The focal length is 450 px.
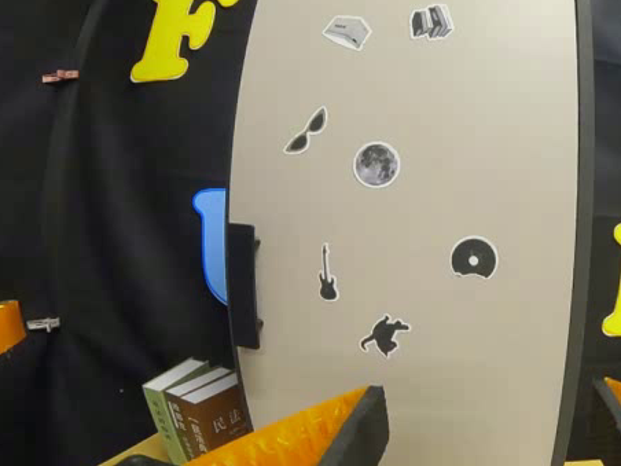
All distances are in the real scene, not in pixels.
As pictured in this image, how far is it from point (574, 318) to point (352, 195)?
0.799 feet

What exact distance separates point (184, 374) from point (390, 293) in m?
0.44

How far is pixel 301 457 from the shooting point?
4.52 inches

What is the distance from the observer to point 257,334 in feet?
1.49

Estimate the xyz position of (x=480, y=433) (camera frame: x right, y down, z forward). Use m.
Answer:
(0.150, 0.237, 0.382)

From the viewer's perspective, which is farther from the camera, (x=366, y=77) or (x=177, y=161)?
(x=177, y=161)

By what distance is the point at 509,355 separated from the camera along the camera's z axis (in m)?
0.36

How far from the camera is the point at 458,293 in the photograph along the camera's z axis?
378mm

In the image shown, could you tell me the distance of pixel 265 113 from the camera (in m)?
0.43

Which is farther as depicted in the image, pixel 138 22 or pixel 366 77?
pixel 138 22

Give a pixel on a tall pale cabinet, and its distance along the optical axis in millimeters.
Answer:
(421, 234), 386 millimeters

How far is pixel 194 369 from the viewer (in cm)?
70.1

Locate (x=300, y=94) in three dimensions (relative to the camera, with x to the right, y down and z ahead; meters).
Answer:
(-0.017, -0.152, 0.418)

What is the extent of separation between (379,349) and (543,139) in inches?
10.75

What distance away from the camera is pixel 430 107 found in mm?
372

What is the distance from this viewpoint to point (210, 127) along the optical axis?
0.85 metres

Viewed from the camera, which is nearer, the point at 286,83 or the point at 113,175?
the point at 286,83

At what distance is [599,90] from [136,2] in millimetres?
1086
